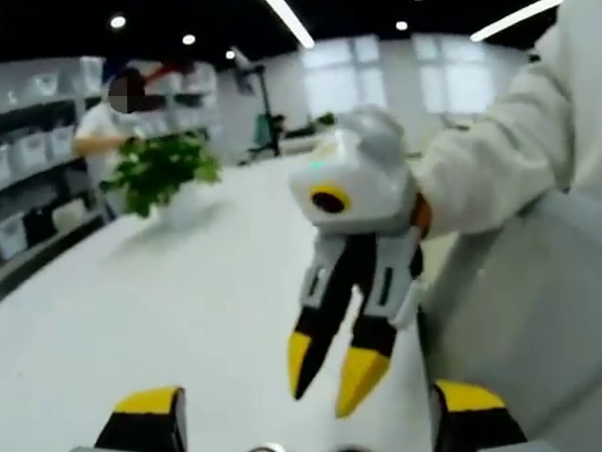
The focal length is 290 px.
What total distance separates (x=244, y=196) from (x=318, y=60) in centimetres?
439.4

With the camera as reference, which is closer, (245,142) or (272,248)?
(272,248)

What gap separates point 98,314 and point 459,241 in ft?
1.977

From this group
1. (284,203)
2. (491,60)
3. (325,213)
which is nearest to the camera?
(325,213)

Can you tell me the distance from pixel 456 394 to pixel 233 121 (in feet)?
17.093

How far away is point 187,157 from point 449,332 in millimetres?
734

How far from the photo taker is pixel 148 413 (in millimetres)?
75

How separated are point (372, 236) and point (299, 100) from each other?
16.169ft

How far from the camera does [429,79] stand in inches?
160.89

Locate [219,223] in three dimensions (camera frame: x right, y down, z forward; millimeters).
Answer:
(-225, -8, 779)

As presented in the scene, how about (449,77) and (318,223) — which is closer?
(318,223)

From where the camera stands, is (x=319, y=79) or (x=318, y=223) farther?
(x=319, y=79)

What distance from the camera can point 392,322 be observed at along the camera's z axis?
163 millimetres

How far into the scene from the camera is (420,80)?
4.133 metres

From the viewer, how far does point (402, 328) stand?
16.5 cm

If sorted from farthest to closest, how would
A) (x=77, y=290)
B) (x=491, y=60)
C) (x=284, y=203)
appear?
(x=491, y=60) → (x=284, y=203) → (x=77, y=290)

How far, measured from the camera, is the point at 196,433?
20.5cm

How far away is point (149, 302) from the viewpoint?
0.447 m

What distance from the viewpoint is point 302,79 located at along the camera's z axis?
4.536m

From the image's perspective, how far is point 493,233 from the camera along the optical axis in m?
0.251

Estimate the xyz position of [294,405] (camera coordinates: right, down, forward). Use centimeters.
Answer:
(-0.6, 16.6, 23.0)

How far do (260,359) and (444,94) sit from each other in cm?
514.6

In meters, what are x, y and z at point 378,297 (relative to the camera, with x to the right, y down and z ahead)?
(0.050, 0.045, 0.177)
